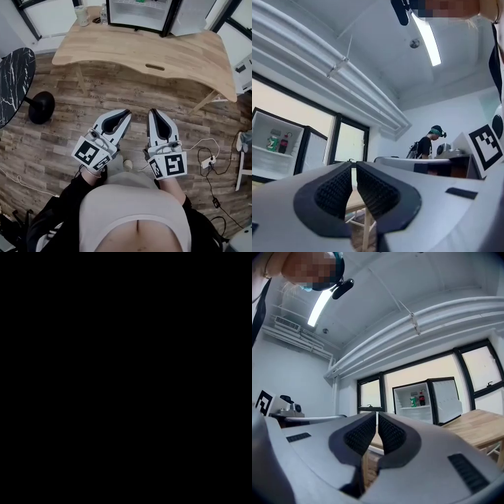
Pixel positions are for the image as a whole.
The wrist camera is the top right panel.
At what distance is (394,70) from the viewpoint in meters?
2.488

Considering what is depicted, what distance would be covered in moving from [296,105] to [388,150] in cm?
225.7

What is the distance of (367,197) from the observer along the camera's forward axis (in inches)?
3.65

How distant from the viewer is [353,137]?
2.020m

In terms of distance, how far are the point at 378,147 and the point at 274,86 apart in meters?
2.155

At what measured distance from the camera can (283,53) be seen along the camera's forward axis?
652 mm

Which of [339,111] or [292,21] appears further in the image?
[339,111]

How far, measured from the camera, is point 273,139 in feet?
1.579

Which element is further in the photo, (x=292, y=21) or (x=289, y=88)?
(x=289, y=88)

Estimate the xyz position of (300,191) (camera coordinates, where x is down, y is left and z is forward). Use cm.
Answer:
(4.5, 4.5, 4.8)

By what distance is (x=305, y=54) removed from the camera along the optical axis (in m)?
0.716

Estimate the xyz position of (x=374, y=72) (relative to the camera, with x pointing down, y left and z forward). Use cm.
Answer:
(-136.4, 3.6, 238.7)

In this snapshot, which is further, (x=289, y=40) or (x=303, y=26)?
(x=289, y=40)

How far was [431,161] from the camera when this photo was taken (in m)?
0.126

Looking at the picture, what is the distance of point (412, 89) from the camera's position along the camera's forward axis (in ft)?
10.517

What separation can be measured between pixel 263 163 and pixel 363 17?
245.4 centimetres

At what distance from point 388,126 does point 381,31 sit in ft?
7.267

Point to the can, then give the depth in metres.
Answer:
(273, 140), 0.480 metres
